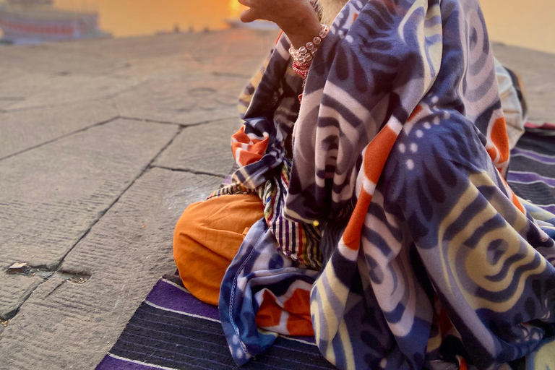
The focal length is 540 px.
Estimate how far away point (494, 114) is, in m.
1.08
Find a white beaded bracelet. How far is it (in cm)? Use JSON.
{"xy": [308, 48], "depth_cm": 94.4}
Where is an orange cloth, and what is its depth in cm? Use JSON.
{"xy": [212, 241], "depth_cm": 111.7}
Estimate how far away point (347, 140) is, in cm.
93.4
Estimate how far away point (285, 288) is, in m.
1.08
